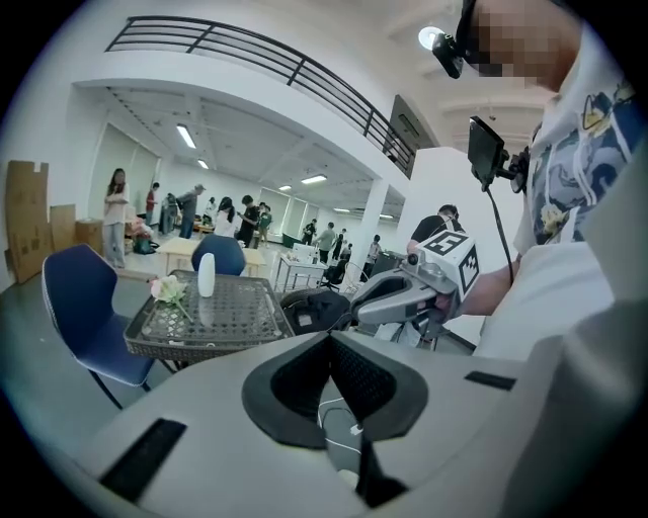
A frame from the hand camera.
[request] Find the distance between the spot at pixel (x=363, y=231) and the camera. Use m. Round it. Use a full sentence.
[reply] The camera is separated from the spot at pixel (x=363, y=231) by 2.9 m.
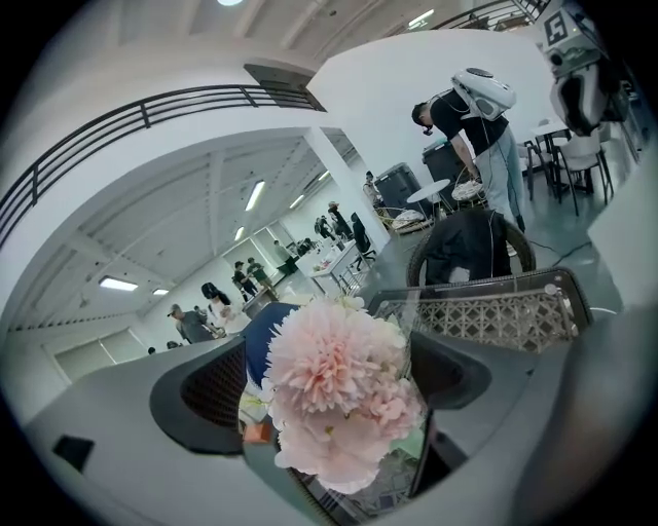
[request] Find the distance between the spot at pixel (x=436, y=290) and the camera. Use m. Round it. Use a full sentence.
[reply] The camera is separated from the spot at pixel (x=436, y=290) by 0.4 m.
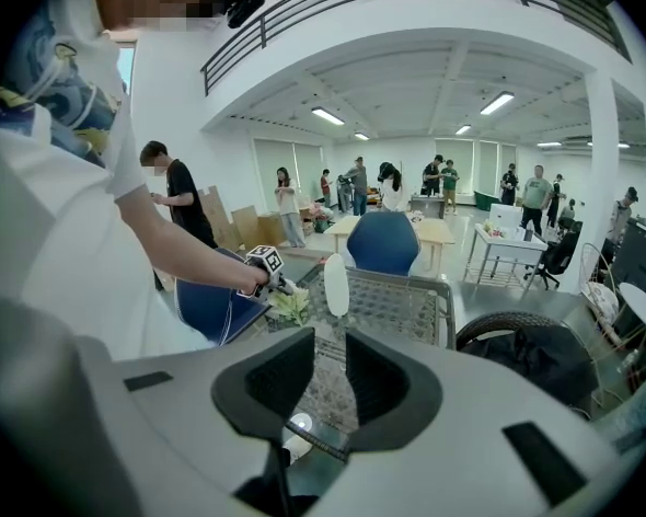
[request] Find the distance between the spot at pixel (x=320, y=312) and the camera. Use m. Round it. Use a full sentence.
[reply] The camera is separated from the spot at pixel (x=320, y=312) by 0.6 m.
